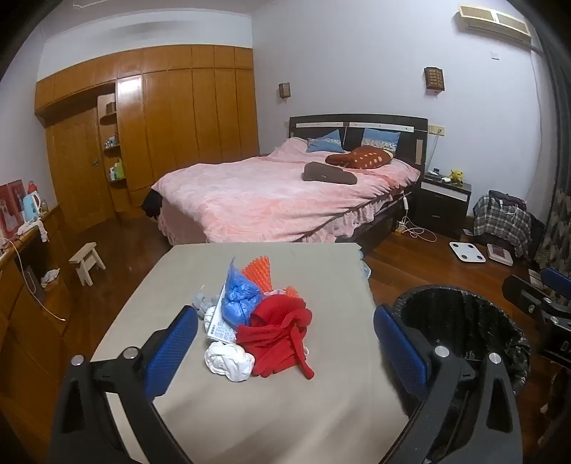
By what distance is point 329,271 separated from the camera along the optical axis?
1.673 ft

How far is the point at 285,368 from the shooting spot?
292mm

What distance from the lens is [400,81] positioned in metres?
1.545

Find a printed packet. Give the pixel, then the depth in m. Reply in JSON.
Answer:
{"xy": [221, 325], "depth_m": 0.315}

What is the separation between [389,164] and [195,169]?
176.6 cm

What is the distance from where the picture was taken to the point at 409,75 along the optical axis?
4.744 feet

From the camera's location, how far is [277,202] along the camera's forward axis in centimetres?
91.6

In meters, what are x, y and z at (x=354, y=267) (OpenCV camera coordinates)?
(0.170, 0.060, 0.519)

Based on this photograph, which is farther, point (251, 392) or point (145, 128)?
point (145, 128)

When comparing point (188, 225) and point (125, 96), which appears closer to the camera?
point (188, 225)

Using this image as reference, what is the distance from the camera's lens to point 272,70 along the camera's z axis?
2.658 m

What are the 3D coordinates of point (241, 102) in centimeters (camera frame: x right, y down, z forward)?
(-73.2, -231.9, 302.2)

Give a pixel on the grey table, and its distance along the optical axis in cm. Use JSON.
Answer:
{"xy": [249, 410], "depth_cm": 23.4}

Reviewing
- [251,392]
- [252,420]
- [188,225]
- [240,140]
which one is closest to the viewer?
[252,420]

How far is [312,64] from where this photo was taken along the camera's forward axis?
216.3 centimetres

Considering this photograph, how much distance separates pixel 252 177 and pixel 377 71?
1.892 meters

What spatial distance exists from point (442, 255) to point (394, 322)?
1692 mm

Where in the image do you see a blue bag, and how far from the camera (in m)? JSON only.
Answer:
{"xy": [241, 299], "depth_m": 0.316}

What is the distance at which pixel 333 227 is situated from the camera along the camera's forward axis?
1073 mm

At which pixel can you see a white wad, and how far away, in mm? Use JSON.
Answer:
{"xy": [228, 361], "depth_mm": 269}

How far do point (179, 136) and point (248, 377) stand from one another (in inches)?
127.94
